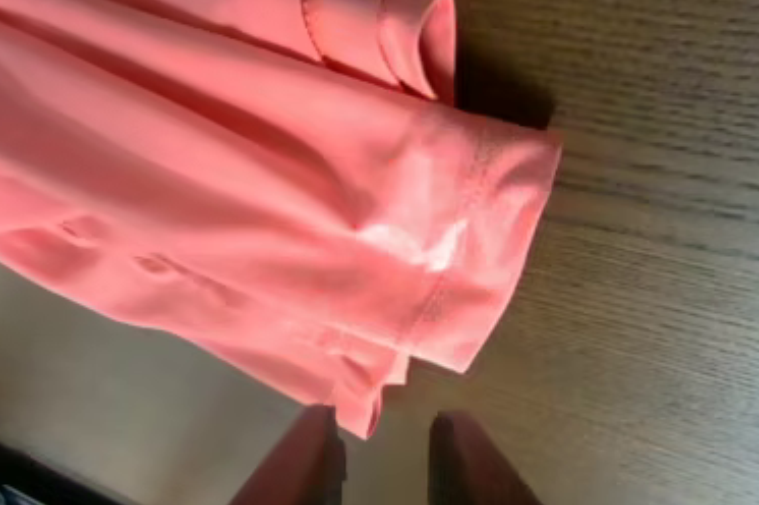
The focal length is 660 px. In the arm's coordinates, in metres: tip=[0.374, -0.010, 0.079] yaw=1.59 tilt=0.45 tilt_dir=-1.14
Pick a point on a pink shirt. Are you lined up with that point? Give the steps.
Pink shirt: pixel (147, 110)
Spot straight below the gripper: (508, 200)
Offset right in the image ≈ -0.097 m
Offset up in the image ≈ 0.002 m
Image right, in the arm's axes = (cos(yaw), sin(yaw)) = (cos(1.59), sin(1.59)) = (-0.019, 1.000)
Image up, in the arm's axes = (-sin(yaw), cos(yaw)) = (-1.000, -0.019)
Move = offset right · image right + offset up · image up = -0.097 · (-0.019, 1.000) + 0.002 · (-1.000, -0.019) = (0.000, -0.097) m
Goal = tip + move = (0.374, -0.010) + (0.000, -0.097) = (0.374, -0.107) m
Distance to move = √(0.000² + (-0.097)²) = 0.097 m
Lined up (within 0.02 m)? 0.097 ≥ 0.02, so no
